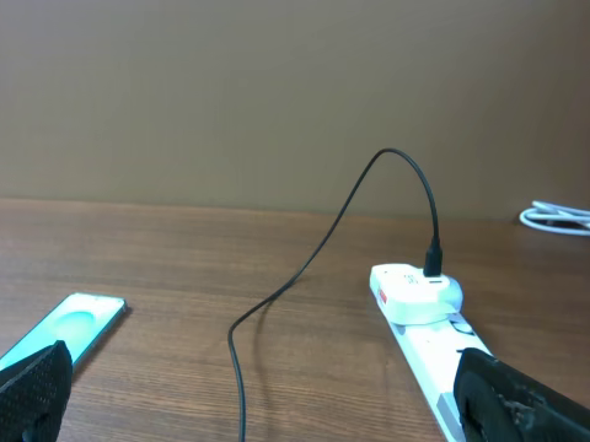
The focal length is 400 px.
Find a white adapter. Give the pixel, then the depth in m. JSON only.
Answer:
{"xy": [414, 292], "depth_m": 0.357}

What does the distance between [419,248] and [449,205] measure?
5.36 inches

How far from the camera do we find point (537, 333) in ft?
1.312

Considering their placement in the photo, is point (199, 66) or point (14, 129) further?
point (14, 129)

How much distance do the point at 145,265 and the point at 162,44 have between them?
31.6 centimetres

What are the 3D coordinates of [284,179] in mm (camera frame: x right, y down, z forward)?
(-18, -65, 635)

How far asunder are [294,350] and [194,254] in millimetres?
209

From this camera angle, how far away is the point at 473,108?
57.8cm

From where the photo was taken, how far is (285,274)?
47.5 cm

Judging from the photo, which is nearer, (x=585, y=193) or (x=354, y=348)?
(x=354, y=348)

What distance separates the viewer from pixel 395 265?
17.82 inches

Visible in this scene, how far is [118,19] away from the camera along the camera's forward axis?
541 millimetres

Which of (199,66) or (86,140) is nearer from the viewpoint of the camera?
(199,66)

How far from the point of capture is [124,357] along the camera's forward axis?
1.117 ft

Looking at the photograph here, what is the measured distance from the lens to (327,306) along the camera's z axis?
42.4cm

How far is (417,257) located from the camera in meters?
0.525

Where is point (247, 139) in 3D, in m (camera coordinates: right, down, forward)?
(-0.073, -0.125, 0.608)

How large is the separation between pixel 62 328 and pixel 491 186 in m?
0.601
